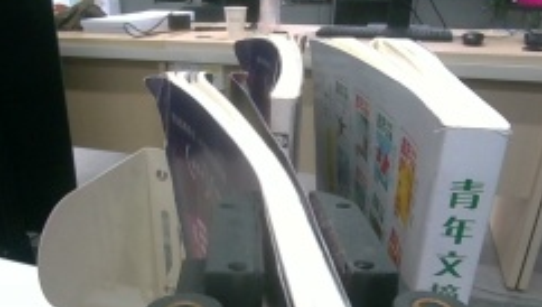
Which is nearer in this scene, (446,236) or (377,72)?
(446,236)

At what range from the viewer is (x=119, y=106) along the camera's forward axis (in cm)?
171.3

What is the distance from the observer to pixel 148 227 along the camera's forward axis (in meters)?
0.397

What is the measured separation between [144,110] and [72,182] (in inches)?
14.84

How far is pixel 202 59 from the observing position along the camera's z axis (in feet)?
5.169

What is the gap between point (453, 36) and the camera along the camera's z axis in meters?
1.639

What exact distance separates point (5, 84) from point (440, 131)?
4.863 feet

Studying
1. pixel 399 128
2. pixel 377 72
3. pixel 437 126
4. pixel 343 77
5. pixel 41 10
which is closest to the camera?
pixel 437 126

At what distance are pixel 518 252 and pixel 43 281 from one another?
5.324ft

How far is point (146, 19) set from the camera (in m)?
1.774

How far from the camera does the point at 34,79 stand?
1.353 meters

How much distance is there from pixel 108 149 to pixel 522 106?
136.4 cm

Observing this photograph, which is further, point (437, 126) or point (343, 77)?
point (343, 77)

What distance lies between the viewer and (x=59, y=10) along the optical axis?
1.925m

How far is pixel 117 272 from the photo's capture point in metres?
0.358

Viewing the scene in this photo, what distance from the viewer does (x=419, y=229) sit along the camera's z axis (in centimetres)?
14.9

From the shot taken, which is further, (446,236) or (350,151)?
(350,151)

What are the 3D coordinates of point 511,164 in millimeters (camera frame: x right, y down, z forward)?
(704, 37, 1482)

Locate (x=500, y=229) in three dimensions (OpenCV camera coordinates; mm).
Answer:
(821, 277, 1786)

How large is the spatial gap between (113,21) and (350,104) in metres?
1.675

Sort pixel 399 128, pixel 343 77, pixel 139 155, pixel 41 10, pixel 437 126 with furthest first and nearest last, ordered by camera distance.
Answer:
pixel 41 10 → pixel 139 155 → pixel 343 77 → pixel 399 128 → pixel 437 126

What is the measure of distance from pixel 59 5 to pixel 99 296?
1896 mm

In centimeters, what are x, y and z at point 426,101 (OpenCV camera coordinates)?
(4.7, -1.5, 15.5)
